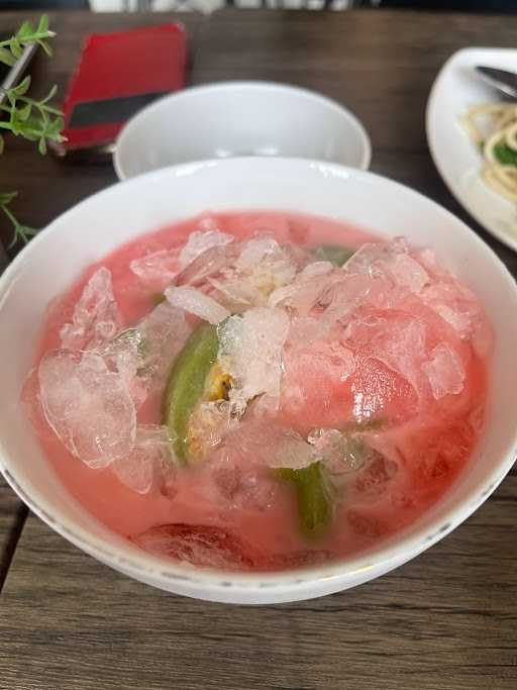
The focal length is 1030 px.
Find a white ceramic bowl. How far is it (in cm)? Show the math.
Position in the image: (240, 128)
Edge pixels: (121, 132), (359, 122)
Span in the image = √((359 - 121)² + (132 - 122)²) = 238 px
Physical span ≈ 11.6 cm
Depth = focal length · physical span / span in the image = 1030 · 11.6 / 238 = 50.2 cm
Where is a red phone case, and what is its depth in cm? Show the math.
Position in the image: (121, 80)
Edge pixels: (64, 132), (181, 25)
Span in the image = √((181 - 64)² + (132 - 25)²) = 159 px
Physical span ≈ 8.3 cm
Depth = focal length · physical span / span in the image = 1030 · 8.3 / 159 = 53.8 cm
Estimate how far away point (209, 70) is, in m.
0.562
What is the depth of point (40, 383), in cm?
33.8
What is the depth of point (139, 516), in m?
0.322
